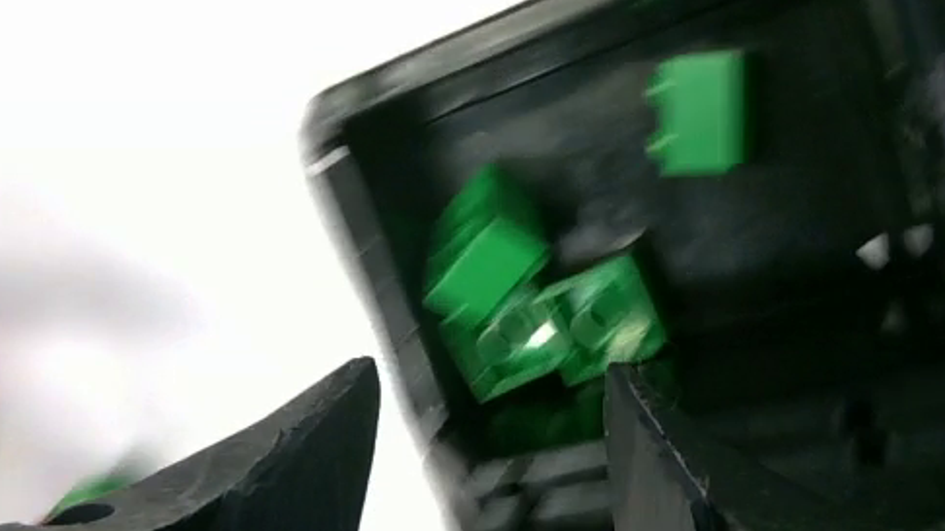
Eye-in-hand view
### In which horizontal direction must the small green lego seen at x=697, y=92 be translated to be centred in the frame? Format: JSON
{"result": "left"}

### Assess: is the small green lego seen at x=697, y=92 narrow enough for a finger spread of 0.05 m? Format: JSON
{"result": true}

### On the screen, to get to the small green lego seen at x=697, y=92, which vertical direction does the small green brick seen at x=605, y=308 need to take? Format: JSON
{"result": "up"}

